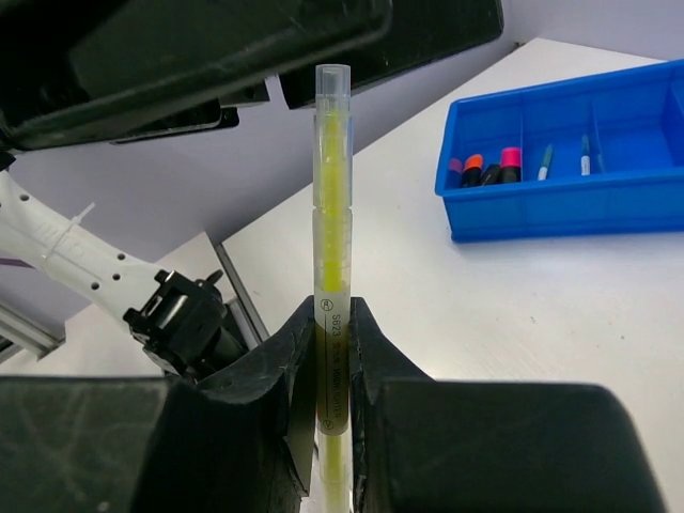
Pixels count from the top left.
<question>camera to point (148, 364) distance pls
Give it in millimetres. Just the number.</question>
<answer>557</answer>
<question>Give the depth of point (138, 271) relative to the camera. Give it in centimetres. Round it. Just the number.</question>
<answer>40</answer>
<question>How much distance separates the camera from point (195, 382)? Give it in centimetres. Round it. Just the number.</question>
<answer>45</answer>
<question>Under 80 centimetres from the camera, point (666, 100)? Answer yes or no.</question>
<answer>Yes</answer>
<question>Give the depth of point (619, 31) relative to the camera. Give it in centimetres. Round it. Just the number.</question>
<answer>65</answer>
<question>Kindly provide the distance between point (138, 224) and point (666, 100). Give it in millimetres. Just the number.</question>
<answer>745</answer>
